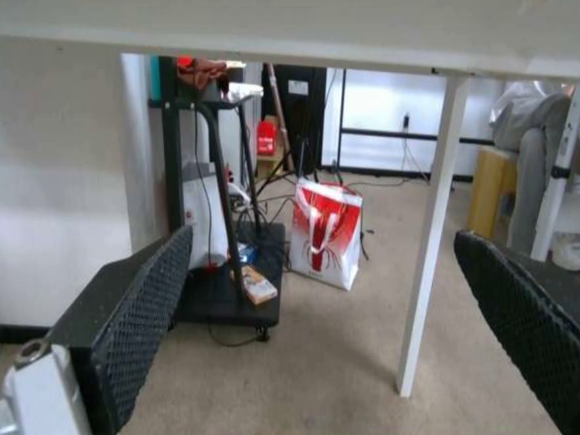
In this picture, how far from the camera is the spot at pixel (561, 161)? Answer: It's about 1.137 m away.
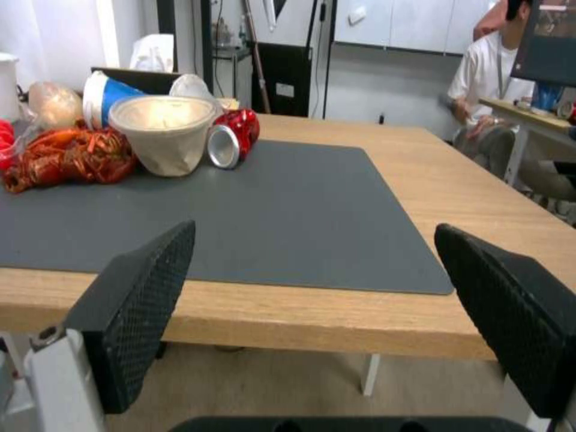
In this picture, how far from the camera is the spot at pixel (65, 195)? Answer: It's about 0.357 m away.
